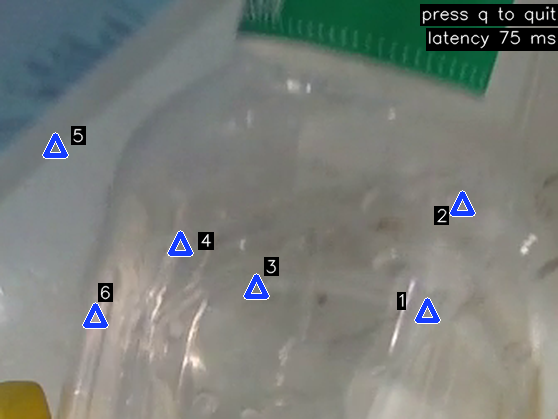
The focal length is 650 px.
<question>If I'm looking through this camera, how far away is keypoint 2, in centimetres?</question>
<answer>~11.8 centimeters.</answer>
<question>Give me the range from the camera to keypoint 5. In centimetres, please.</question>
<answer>~11.7 centimeters.</answer>
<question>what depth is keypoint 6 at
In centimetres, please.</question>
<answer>~12.1 centimeters.</answer>
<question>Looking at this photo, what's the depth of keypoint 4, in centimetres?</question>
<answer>~11.9 centimeters.</answer>
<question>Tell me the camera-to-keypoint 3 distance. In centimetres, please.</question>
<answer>~11.9 centimeters.</answer>
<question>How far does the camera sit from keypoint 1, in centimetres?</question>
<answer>~12.1 centimeters.</answer>
